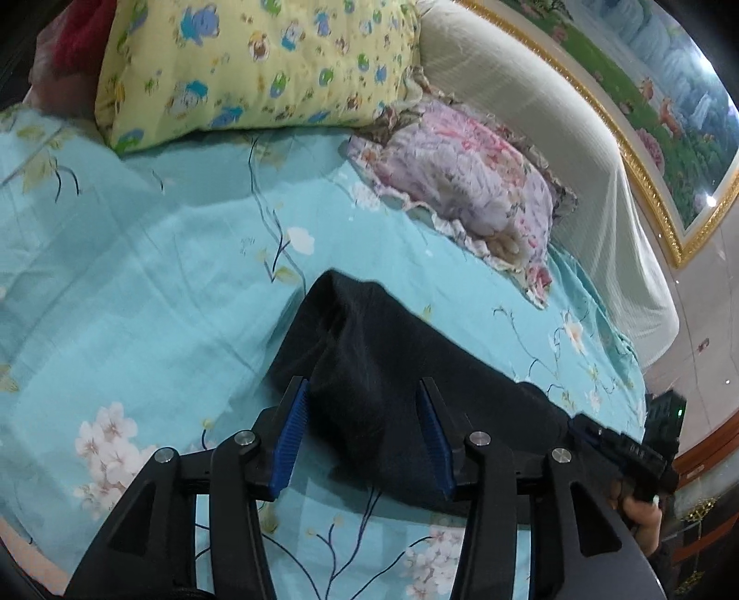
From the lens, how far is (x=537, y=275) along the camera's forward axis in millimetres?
509

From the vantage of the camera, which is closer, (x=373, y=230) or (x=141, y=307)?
(x=141, y=307)

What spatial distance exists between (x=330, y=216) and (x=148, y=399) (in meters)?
0.231

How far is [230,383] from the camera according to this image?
0.147 m

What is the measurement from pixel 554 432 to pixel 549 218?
0.427m

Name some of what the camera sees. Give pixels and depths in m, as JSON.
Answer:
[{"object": "pants", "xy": [392, 378], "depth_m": 0.184}, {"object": "bed", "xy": [138, 277], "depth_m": 0.133}]

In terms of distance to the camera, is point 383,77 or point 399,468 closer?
point 399,468

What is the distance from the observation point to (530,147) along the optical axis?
0.427 metres

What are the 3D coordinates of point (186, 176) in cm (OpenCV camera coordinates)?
(-14.1, -10.8, 17.8)

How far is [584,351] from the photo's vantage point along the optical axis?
507 millimetres

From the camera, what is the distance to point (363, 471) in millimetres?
151

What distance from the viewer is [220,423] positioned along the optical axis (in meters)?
0.132

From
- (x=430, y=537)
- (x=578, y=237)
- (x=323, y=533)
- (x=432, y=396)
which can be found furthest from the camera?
(x=578, y=237)

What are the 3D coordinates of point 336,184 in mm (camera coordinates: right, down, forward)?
(-31, -150, 313)

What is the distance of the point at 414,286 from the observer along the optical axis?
11.67 inches

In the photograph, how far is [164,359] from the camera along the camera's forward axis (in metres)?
0.130

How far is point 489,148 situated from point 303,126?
0.316m

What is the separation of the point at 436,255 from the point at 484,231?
14.0 centimetres
